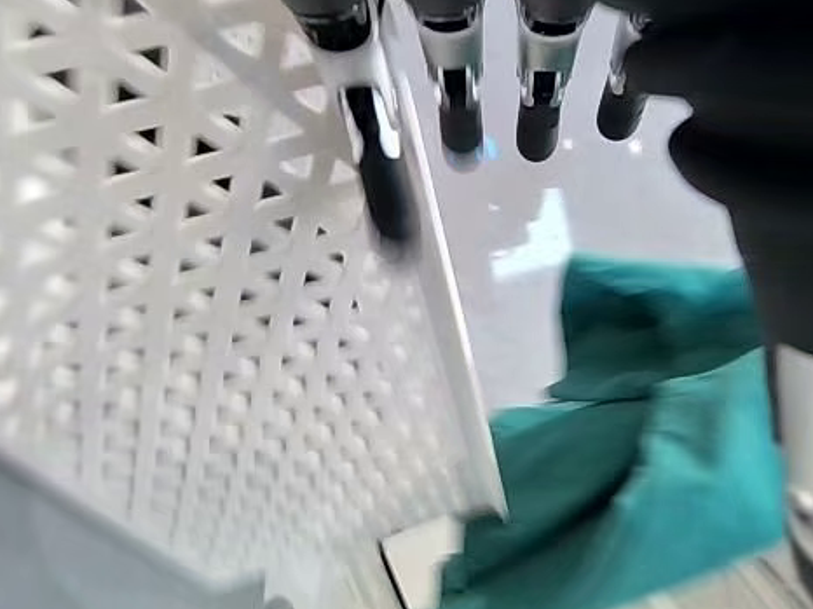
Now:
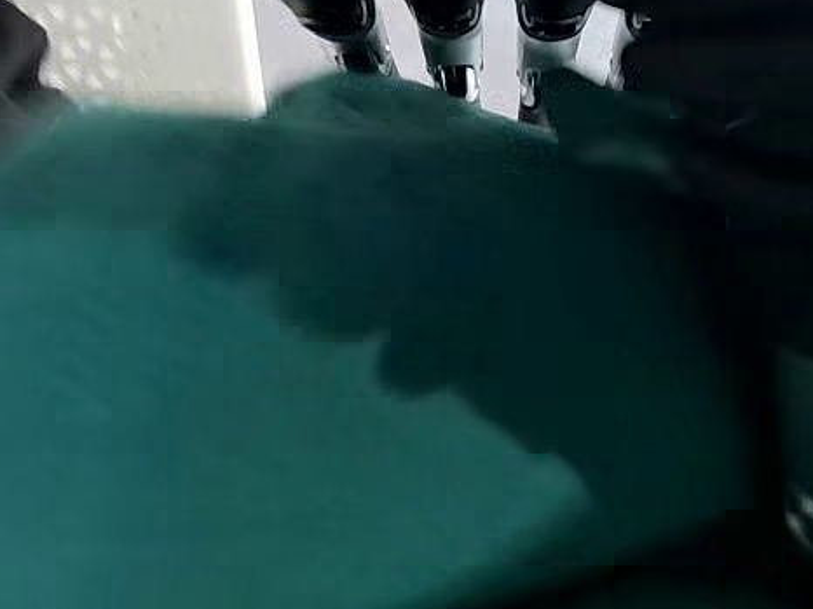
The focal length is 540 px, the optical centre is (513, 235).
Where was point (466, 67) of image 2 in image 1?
on the gripper
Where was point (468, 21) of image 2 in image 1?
on the gripper
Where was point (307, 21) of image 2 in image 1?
on the gripper
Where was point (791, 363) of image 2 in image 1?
on the gripper
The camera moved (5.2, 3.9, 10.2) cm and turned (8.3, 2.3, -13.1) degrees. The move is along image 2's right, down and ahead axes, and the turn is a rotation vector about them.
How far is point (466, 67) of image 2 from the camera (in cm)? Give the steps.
Same point in image 1: it moves with the camera, so can't triangulate
Depth ≈ 14.5 cm
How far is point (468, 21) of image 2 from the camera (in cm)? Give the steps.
Same point in image 1: it moves with the camera, so can't triangulate
Depth ≈ 12.1 cm
